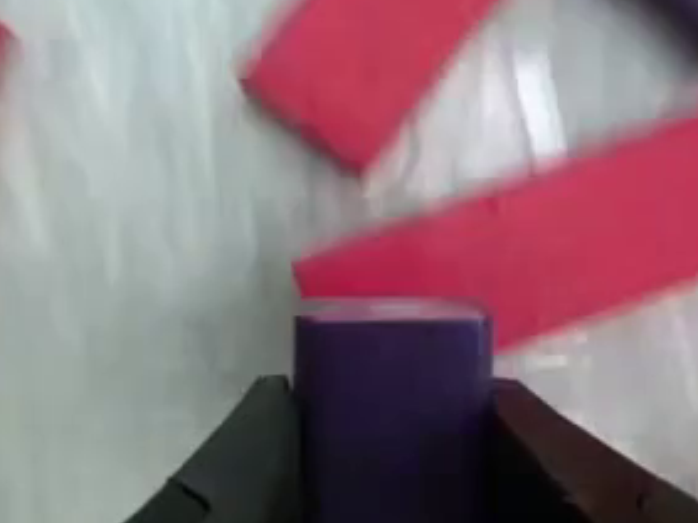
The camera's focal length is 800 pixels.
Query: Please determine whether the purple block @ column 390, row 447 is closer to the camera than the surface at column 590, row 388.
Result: yes
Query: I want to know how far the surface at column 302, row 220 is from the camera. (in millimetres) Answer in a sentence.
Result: From the viewpoint of this photo, the surface at column 302, row 220 is 160 millimetres away.
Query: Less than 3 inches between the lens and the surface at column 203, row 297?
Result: no
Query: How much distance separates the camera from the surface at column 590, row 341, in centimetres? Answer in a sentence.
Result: The depth of the surface at column 590, row 341 is 16.1 centimetres.
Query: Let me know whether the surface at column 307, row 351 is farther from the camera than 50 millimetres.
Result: yes
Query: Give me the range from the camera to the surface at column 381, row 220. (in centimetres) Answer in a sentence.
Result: Looking through the camera, the surface at column 381, row 220 is about 16.1 centimetres away.
